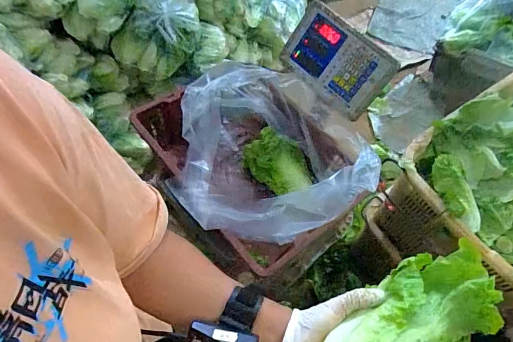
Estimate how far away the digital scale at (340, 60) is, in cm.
76.0
